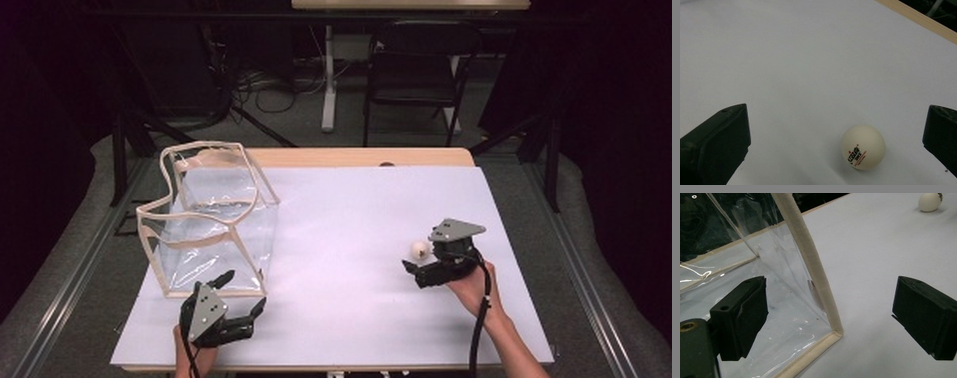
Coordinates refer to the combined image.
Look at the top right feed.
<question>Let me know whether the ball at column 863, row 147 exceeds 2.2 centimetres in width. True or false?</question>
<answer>True</answer>
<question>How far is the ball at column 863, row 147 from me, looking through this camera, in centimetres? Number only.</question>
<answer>14.4</answer>
